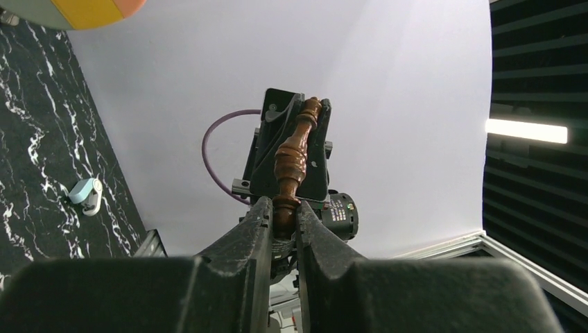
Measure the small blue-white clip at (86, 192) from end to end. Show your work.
Real size: about 5.3 cm
Edges: (77, 183), (100, 205)
Size in pixels = sqrt((100 - 77)^2 + (205 - 183)^2) = 32 px
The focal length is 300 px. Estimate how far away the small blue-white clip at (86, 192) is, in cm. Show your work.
Distance from the camera = focal length * real size / size in pixels = 300 * 5.3 / 32 = 49.7 cm
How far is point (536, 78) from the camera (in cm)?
195.9
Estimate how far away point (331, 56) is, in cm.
71.3
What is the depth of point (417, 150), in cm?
80.4
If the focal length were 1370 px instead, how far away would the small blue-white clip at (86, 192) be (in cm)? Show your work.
Distance from the camera = focal length * real size / size in pixels = 1370 * 5.3 / 32 = 226.9 cm
